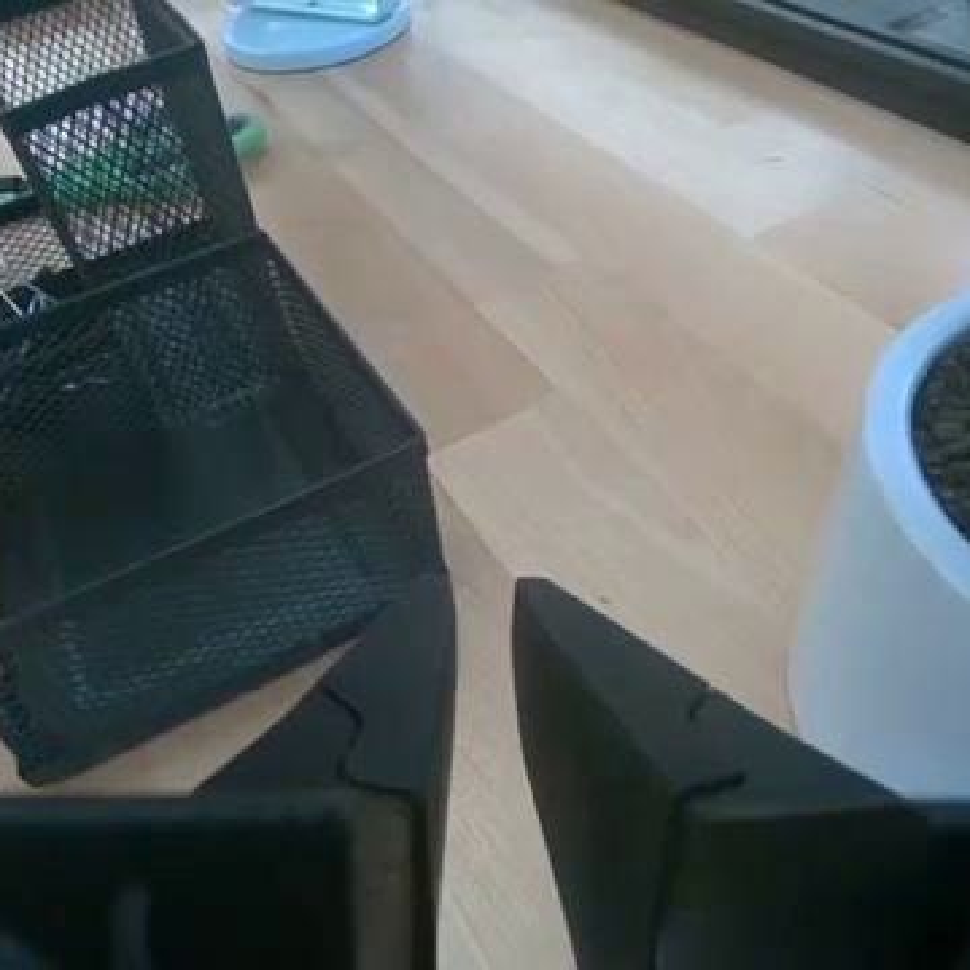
the round white plant pot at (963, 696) height off gripper centerline, wrist view:
0.017 m down.
fingertip-to-organizer at (168, 435) lateral offset:
0.082 m left.
axial distance tip to the organizer at (168, 435):
0.156 m.
L/R offset from the jaws to the round white plant pot:
0.070 m right.
the round white plant pot axial distance ahead of gripper:
0.011 m.
